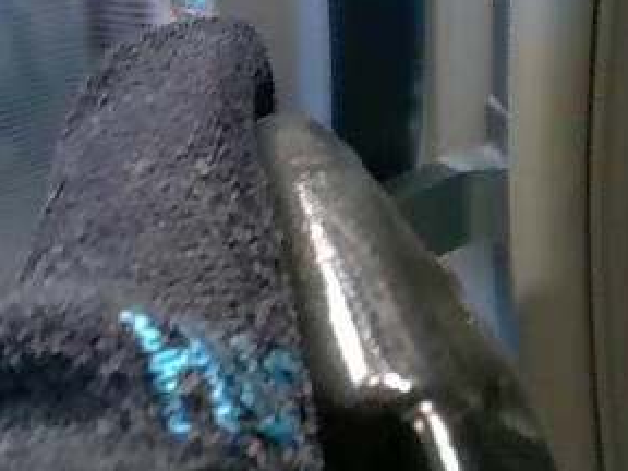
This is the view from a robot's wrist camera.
### depth check: the spot at (x=171, y=184) vs the spot at (x=319, y=53), which is farther
A. the spot at (x=319, y=53)
B. the spot at (x=171, y=184)
A

### Now find how far the spot at (x=166, y=208) is from the spot at (x=452, y=22).
A. 0.167 meters
B. 0.108 meters
C. 0.261 meters
D. 0.405 meters
B

### Let me know the depth of the spot at (x=609, y=11).
A. 0.079 meters
B. 0.132 meters
C. 0.028 meters
D. 0.047 meters
B

### Estimate depth: the spot at (x=166, y=208).
A. 0.252 meters
B. 0.125 meters
C. 0.508 meters
D. 0.062 meters
D

### Give me the range from the camera to the spot at (x=49, y=363).
A. 0.030 meters
B. 0.058 meters
B

